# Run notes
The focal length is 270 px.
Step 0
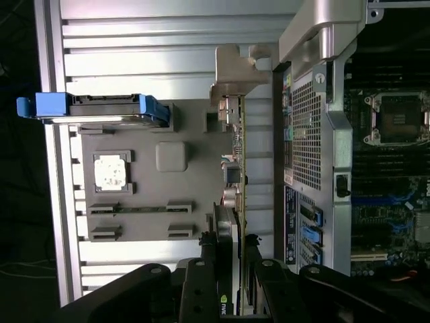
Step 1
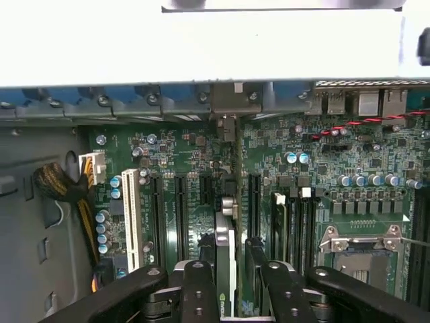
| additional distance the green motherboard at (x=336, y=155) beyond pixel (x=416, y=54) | 6.1 in |
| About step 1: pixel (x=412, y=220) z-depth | 9.0 in |
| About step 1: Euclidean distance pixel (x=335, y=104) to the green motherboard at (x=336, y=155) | 1.7 in |
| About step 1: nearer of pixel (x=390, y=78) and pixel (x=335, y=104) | pixel (x=390, y=78) |
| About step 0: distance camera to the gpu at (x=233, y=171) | 6.0 in |
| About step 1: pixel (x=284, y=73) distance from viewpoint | 2.6 in |
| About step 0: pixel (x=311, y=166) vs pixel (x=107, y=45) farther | pixel (x=107, y=45) |
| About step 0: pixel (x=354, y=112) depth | 14.4 in |
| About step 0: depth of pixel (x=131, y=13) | 14.8 in |
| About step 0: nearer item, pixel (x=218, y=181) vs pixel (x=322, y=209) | pixel (x=322, y=209) |
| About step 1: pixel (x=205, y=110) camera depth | 4.3 in |
